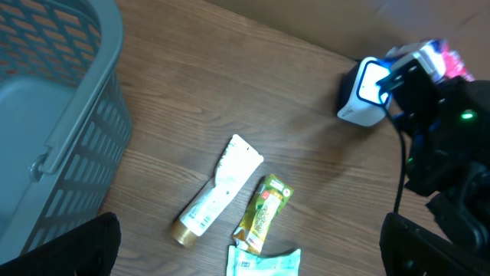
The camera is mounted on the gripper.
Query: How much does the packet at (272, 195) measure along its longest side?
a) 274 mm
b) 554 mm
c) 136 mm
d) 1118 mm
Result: c) 136 mm
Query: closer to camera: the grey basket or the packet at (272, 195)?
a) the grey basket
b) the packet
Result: a) the grey basket
